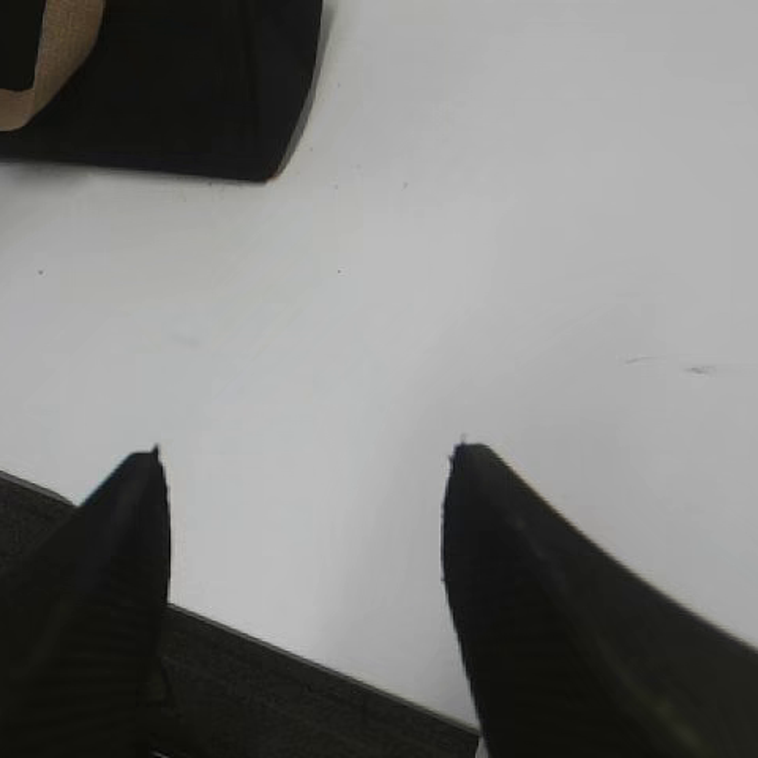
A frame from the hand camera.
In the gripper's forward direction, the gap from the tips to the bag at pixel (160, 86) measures 11.3 inches.
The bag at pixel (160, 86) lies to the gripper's left.
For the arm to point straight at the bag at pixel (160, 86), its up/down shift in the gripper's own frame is 1.4 inches up.
